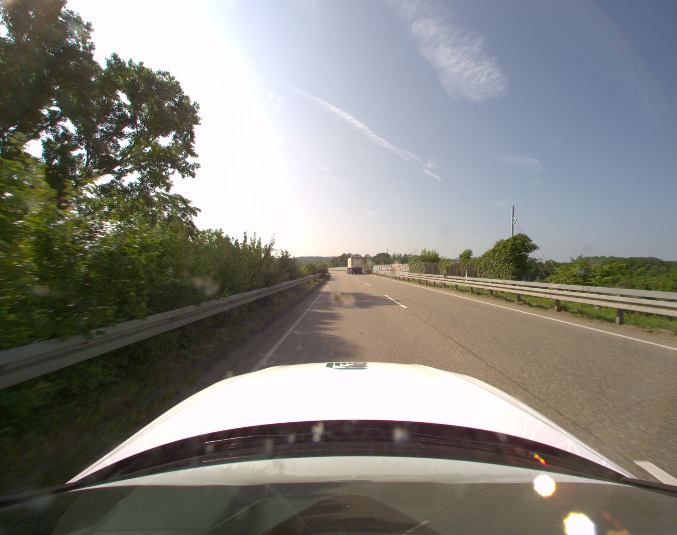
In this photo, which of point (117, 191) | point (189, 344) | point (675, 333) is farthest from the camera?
point (675, 333)

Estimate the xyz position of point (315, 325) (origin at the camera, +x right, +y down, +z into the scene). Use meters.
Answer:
(-0.73, 1.57, 6.74)

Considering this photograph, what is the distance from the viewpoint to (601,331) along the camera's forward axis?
5792 millimetres

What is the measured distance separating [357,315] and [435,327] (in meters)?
2.56

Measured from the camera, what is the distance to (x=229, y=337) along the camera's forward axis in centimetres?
505

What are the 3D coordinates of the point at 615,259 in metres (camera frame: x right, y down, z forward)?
(13.76, -0.35, 12.81)

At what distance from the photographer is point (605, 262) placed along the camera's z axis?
477 inches

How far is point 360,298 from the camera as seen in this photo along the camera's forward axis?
1281 cm

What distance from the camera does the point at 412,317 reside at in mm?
7718

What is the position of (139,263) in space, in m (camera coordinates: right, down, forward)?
(-2.45, -0.03, 3.04)

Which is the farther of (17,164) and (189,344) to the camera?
(189,344)

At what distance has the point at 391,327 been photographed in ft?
21.2

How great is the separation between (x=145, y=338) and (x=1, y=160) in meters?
2.24

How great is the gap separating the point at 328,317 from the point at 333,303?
3.08m

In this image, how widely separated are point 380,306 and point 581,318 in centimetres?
636

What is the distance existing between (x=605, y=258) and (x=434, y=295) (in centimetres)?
789

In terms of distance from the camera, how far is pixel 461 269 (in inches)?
902

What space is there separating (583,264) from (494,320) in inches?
404

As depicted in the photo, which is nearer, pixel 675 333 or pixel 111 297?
pixel 111 297

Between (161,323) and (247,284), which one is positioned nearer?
(161,323)

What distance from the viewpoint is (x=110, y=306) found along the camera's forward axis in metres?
3.17

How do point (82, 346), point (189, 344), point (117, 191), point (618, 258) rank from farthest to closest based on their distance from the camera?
point (618, 258) → point (189, 344) → point (117, 191) → point (82, 346)

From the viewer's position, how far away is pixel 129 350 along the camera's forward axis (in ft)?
11.2
